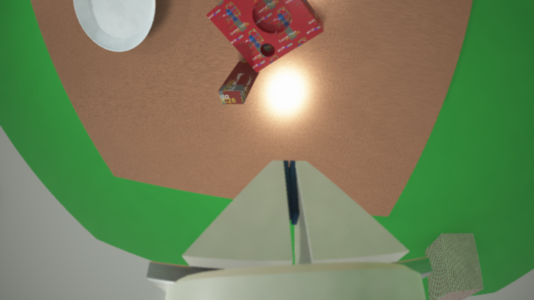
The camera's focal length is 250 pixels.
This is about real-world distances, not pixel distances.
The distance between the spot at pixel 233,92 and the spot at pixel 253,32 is 9.2cm.
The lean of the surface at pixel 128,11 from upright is 90 degrees.
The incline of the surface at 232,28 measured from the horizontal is 0 degrees.
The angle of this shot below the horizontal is 44 degrees.
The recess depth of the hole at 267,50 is 1.9cm.
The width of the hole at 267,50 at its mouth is 2.2cm.
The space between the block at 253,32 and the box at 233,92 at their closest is 0.6cm.
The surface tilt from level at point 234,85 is 90 degrees.
